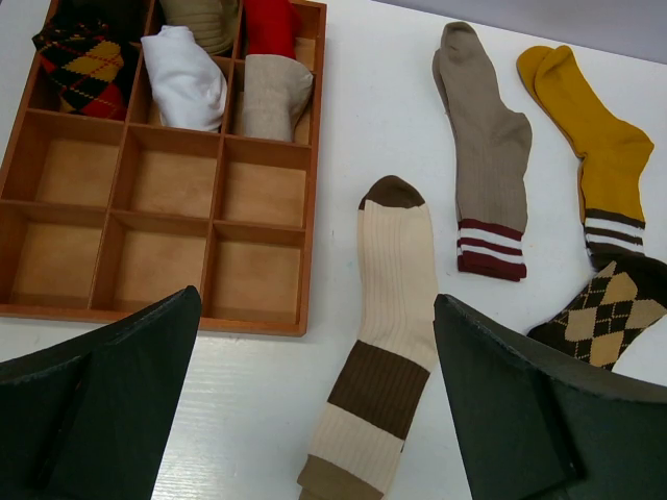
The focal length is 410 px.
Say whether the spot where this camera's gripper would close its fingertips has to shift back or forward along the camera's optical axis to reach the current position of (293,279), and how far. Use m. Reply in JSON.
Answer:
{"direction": "forward", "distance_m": 0.242}

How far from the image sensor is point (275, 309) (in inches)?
15.01

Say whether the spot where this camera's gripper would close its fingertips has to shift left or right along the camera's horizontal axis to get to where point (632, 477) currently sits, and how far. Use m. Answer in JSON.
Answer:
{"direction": "right", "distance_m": 0.047}

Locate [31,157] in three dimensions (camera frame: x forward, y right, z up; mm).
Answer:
(359, -267, 84)

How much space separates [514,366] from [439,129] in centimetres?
42.7

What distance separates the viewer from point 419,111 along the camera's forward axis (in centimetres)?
47.0

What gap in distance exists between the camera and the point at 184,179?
1.305 ft

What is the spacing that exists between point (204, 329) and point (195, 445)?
0.320 feet

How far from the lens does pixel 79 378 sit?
0.263 feet

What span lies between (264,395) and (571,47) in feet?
1.910

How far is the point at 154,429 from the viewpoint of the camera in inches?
4.48

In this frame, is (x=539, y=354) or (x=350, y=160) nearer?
(x=539, y=354)

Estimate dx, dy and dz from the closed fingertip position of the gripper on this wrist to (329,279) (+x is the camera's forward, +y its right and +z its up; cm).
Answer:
(25.2, 0.4, -0.9)

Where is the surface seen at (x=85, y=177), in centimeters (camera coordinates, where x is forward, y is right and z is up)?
(38.2, -23.3, 7.1)

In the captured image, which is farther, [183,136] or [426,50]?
[426,50]

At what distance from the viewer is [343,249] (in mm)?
412

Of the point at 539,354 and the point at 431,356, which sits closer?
the point at 539,354

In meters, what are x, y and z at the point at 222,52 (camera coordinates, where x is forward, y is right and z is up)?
(0.409, -0.111, 0.202)

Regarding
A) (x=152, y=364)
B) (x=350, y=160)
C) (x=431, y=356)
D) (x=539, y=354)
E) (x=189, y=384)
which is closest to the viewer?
(x=539, y=354)

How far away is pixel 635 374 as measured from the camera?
0.429m

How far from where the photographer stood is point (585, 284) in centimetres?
44.7

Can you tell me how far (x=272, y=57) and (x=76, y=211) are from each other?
22.2 cm

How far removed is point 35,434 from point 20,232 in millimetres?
364

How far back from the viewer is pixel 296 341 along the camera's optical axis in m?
0.381

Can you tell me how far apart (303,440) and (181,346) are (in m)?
0.266

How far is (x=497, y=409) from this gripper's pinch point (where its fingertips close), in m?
0.074

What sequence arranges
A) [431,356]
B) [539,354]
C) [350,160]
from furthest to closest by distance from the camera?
[350,160], [431,356], [539,354]
